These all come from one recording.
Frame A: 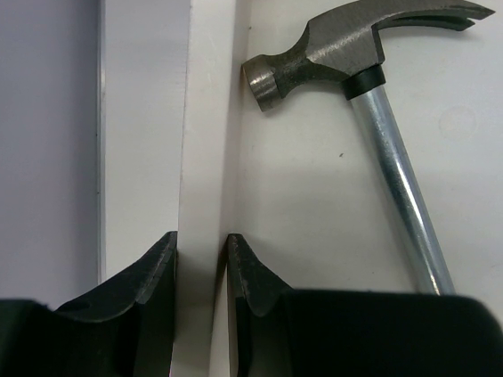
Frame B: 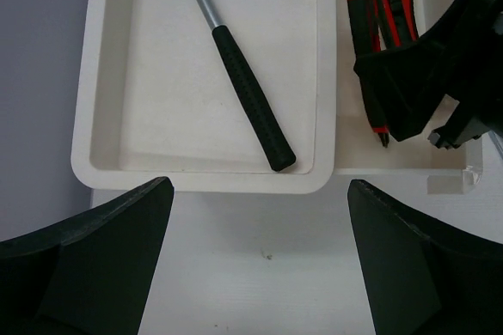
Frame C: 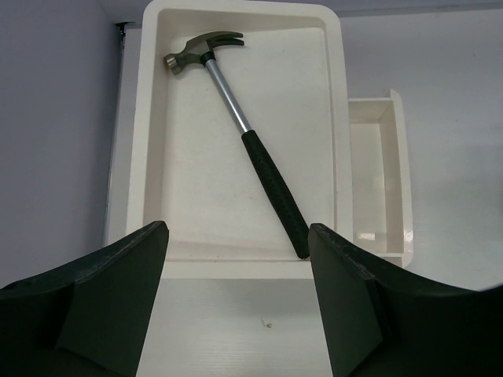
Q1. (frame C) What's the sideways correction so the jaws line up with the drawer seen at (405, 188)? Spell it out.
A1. Right two hundred thirty-one millimetres

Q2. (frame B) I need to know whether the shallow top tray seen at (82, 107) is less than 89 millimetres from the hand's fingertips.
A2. No

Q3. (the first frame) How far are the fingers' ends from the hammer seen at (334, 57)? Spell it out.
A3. Eighty-seven millimetres

